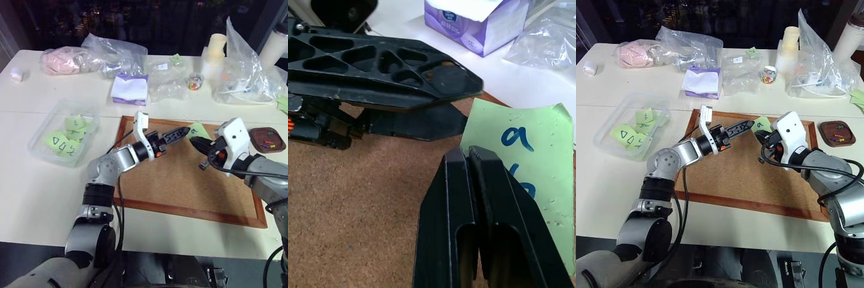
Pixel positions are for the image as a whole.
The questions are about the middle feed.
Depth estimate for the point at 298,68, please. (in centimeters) 10 centimeters
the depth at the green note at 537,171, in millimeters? 99 millimeters
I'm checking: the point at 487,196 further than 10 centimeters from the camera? no
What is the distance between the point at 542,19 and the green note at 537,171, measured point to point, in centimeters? 41 centimeters
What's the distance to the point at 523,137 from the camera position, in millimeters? 112 millimeters
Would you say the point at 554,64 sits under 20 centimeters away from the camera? no
